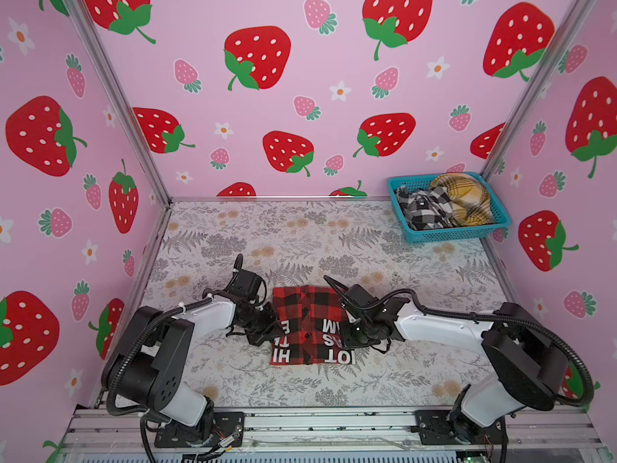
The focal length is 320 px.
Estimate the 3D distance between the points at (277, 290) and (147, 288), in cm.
40.4
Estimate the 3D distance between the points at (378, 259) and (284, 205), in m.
0.405
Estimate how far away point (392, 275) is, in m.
1.029
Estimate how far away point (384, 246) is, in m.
1.097
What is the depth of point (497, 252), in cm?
113.6
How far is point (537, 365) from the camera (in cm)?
45.0
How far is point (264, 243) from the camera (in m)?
1.106
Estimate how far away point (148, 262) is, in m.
1.109
